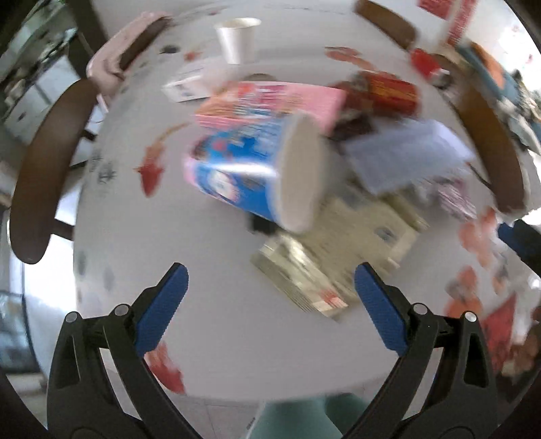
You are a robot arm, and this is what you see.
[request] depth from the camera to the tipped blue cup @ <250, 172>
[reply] 6.0 in
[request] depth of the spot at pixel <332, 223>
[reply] 9.0 in
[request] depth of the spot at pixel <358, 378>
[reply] 6.7 in
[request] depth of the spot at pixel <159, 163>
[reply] 10.2 in
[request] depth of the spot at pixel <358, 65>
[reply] 13.6 in
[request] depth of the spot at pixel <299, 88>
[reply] 9.4 in
